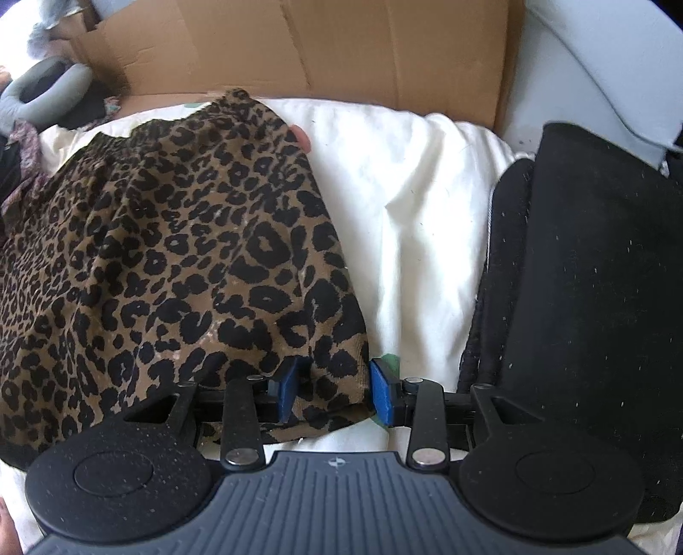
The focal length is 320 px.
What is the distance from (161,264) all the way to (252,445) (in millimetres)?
205

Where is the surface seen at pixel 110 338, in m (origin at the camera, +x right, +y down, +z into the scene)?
(-0.175, 0.033, 0.190)

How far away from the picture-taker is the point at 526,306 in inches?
5.86

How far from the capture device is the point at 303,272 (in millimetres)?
188

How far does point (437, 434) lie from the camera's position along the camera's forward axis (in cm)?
6.6

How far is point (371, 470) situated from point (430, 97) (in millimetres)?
310

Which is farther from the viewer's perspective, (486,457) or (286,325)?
(286,325)

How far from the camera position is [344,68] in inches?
10.56

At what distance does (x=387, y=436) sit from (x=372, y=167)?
18.5cm

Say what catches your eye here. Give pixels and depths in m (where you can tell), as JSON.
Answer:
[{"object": "black padded case", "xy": [598, 278], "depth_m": 0.136}, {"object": "grey neck pillow", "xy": [43, 89]}, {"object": "cardboard sheet", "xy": [298, 43], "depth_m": 0.260}]

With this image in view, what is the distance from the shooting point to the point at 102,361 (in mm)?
181

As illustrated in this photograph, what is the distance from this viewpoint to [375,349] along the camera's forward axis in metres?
0.17

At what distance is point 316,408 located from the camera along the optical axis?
140 millimetres

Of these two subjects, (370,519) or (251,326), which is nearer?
(370,519)

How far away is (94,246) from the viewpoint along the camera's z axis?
226mm

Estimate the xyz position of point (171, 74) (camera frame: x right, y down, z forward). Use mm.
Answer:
(-305, -385, 400)

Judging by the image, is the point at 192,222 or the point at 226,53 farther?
the point at 226,53

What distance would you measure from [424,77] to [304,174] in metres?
0.15
